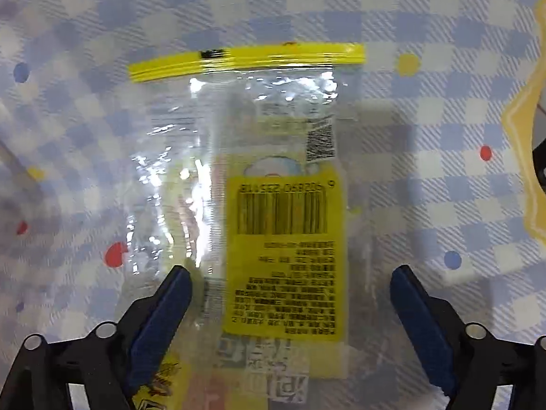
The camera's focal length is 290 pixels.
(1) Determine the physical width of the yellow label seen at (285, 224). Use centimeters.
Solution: 5.1 cm or so.
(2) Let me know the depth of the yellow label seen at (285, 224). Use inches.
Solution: The yellow label seen at (285, 224) sits about 5.0 in away.
